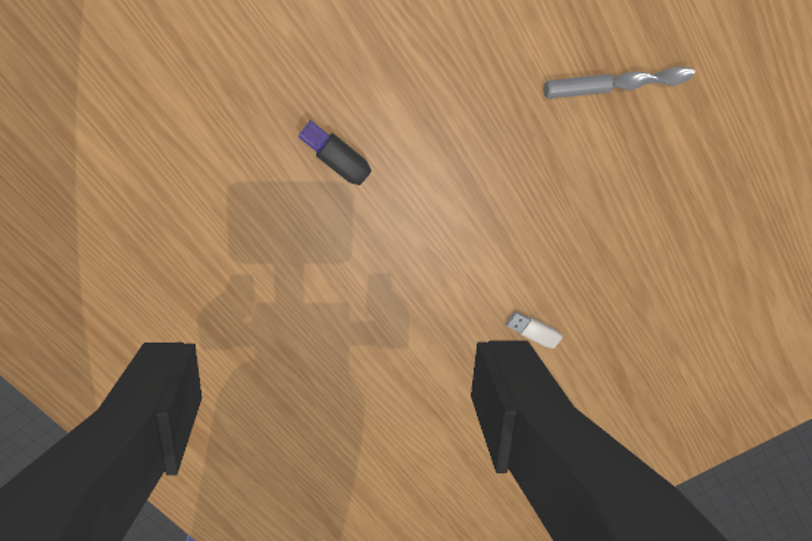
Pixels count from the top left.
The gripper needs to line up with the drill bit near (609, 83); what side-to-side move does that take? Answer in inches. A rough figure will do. 6 inches right, roughly.
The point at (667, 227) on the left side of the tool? Nope.
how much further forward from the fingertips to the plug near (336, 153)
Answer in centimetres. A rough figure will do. 24 centimetres in the pointing direction.
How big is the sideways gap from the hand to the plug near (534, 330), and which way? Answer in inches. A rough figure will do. 5 inches right, roughly.
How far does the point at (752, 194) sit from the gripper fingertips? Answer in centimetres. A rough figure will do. Roughly 38 centimetres.
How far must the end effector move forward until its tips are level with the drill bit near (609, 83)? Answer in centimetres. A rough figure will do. 25 centimetres forward.
